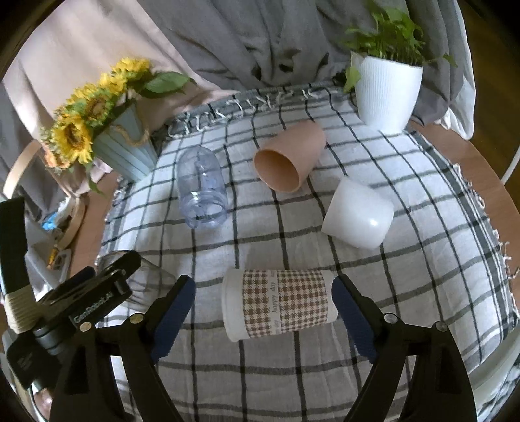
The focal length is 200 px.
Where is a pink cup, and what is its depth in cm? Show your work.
Location: (279, 160)
Endpoints: (275, 136), (309, 173)
Apparent size = sqrt((309 - 275)^2 + (173 - 136)^2) = 50 px
Actual size: about 6.4 cm
Distance = focal length * actual size / apparent size = 200 * 6.4 / 50 = 25.6 cm
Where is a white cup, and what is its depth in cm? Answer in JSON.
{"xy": [358, 217], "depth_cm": 17.4}
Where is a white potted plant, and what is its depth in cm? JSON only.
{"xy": [389, 90], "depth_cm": 22.3}
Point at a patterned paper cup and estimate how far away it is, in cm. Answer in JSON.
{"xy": [262, 302], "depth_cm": 14.5}
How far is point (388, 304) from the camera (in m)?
0.169
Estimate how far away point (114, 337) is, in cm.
5.6
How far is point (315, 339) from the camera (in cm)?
17.1
